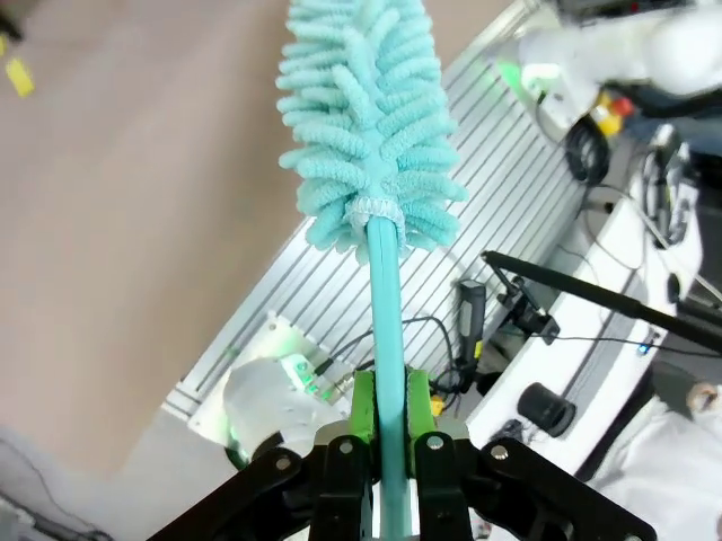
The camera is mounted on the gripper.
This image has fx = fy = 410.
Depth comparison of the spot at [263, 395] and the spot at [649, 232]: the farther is the spot at [649, 232].
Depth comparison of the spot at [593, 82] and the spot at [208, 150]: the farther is the spot at [593, 82].
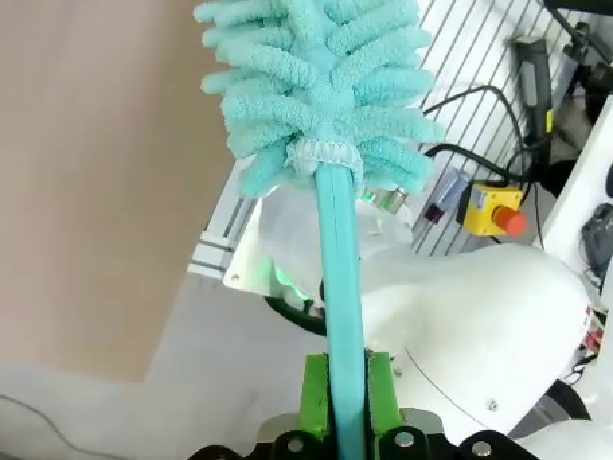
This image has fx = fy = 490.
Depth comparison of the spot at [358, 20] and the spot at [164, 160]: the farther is the spot at [164, 160].
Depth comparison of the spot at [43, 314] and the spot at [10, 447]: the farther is the spot at [10, 447].
